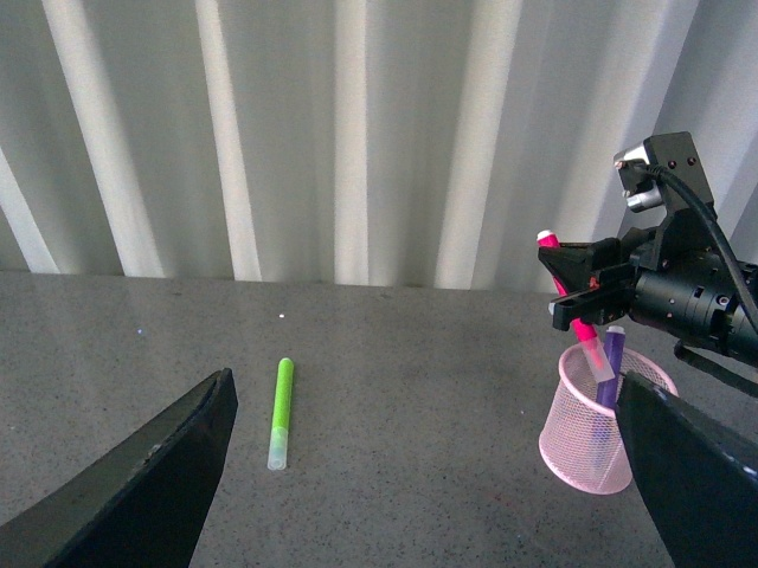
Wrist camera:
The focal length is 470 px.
the purple pen sideways distance from gripper = Right: 18.5 cm
gripper translation to the lime-green marker = Left: 10.2 cm, then down: 25.6 cm, then forward: 25.5 cm
the purple pen forward offset from the jaw tips along the tool axis = 22.5 cm
